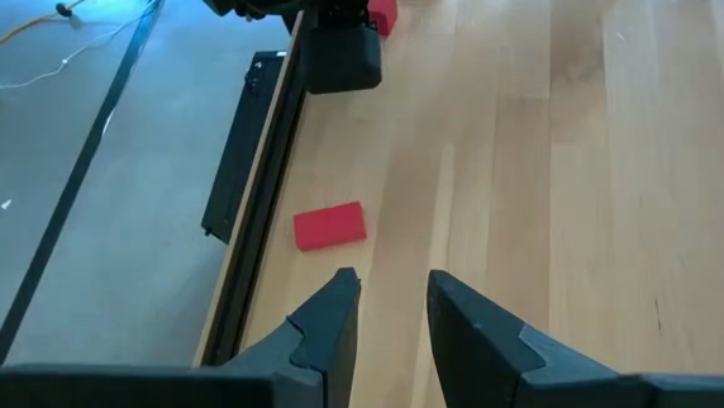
Q: I want to know how far pixel (389, 151) is from pixel (398, 246).
(A) 0.19 m
(B) 0.10 m
(C) 0.02 m
(D) 0.05 m
A: (B)
Q: Which one is more distant from the lens: pixel (136, 103) or pixel (71, 260)?
(A) pixel (136, 103)
(B) pixel (71, 260)
A: (A)
Q: Next: pixel (146, 274) or pixel (398, 246), which is closer to the camera?
(A) pixel (398, 246)
(B) pixel (146, 274)
A: (A)
